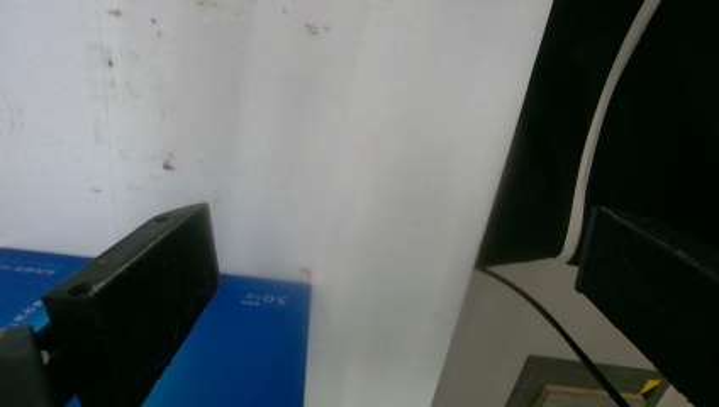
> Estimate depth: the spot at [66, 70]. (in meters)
0.24 m
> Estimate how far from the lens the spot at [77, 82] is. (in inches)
10 in
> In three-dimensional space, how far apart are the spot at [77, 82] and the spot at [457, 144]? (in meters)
0.27 m
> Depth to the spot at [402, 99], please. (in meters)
0.27 m
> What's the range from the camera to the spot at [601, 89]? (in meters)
0.36 m
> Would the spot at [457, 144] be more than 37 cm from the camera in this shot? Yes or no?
no
